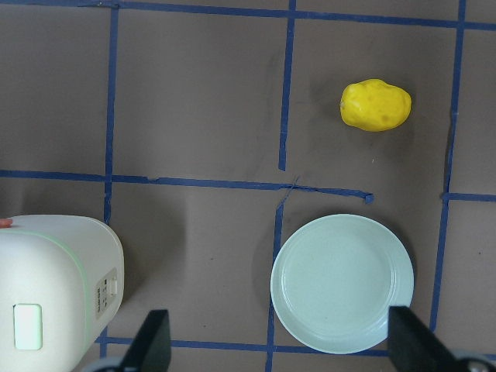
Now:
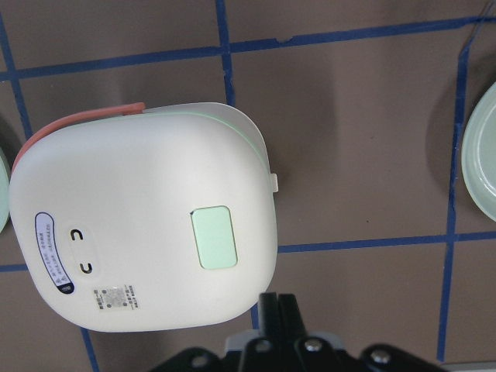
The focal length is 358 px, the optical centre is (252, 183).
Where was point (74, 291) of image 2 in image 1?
out of view
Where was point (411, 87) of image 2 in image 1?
[241, 226]
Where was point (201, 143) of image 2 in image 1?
[31, 259]
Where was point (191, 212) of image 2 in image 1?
[14, 305]
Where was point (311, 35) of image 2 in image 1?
[172, 178]
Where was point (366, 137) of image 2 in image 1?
[208, 258]
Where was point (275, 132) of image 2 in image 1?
[138, 244]
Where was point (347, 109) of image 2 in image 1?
[194, 235]
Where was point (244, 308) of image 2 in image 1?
out of view
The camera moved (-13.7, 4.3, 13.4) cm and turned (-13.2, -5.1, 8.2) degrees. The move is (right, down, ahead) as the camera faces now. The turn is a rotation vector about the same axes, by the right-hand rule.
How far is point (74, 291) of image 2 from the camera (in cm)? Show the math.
Same point in image 1: out of view, so can't triangulate
Estimated depth ≈ 25.3 cm
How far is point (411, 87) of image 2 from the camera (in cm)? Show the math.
Same point in image 1: (241, 226)
Lens distortion: small
Corrected for the turn = (241, 226) rotated by (13.2, 5.1, -8.2) degrees = (273, 142)
Shift in x = 273 - 411 = -138 px
Pixels from centre = 273 - 252 = 21 px
Depth = (focal length × move right - pixels from centre × move ahead) / shift = (358 × (-13.7) - 21 × 13.4) / (-138) = (-4904.6 - 281.4) / (-138) = -5186 / (-138) = 37.6 cm
